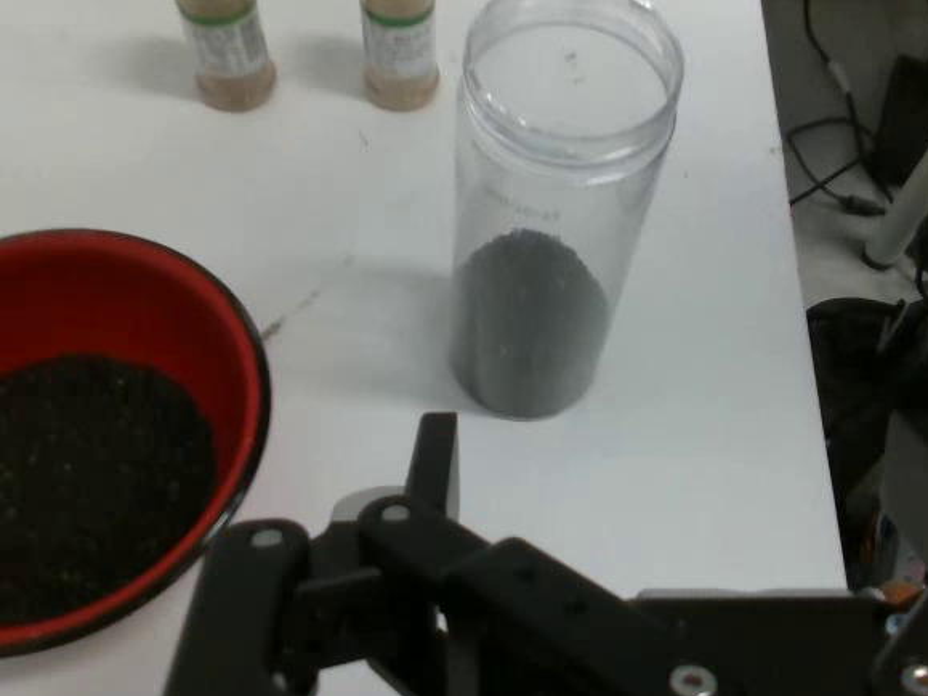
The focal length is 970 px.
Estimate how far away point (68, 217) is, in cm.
43.9
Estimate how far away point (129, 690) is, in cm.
33.9
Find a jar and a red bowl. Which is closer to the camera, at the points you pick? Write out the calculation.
Jar: pixel (571, 60), depth: about 28.3 cm
Red bowl: pixel (119, 295), depth: about 37.5 cm
Compare the depths: 28.3 < 37.5
Closer to the camera: jar
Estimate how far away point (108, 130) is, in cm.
46.3
